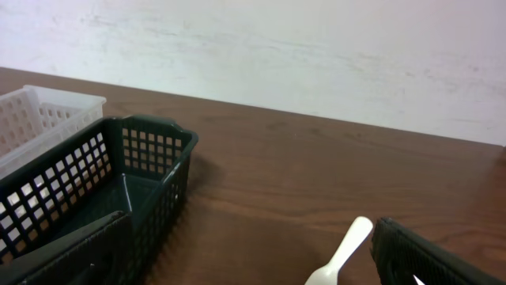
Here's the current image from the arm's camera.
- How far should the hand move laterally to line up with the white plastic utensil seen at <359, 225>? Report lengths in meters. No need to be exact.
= 0.14 right
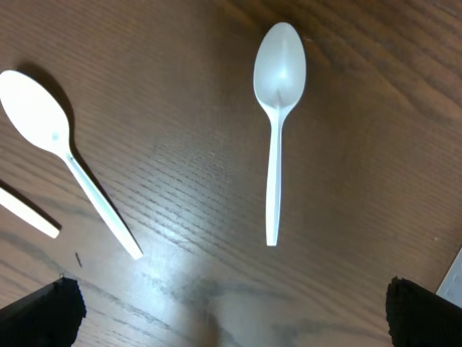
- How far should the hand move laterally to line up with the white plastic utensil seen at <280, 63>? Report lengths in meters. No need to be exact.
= 0.04 right
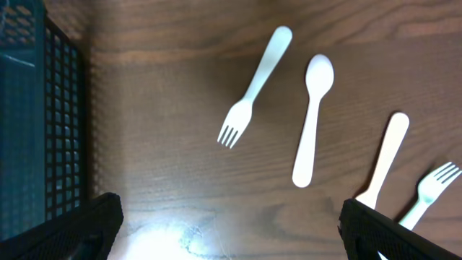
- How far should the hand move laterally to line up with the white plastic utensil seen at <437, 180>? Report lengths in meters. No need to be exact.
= 0.25 right
